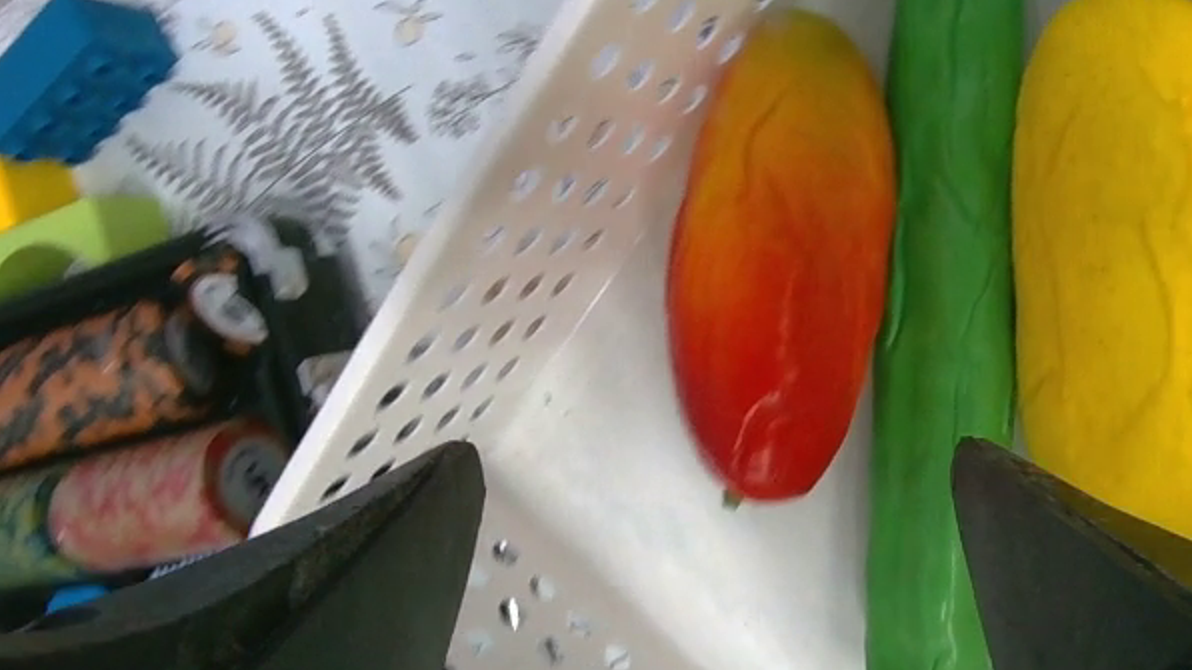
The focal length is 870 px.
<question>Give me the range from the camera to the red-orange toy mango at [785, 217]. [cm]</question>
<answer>17.8 centimeters</answer>
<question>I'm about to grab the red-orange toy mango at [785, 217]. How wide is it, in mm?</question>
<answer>47 millimeters</answer>
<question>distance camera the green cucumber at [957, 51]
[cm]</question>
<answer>19.2 centimeters</answer>
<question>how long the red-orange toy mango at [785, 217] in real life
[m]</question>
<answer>0.109 meters</answer>
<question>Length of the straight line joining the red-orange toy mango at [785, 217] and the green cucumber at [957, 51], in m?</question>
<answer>0.057 meters</answer>
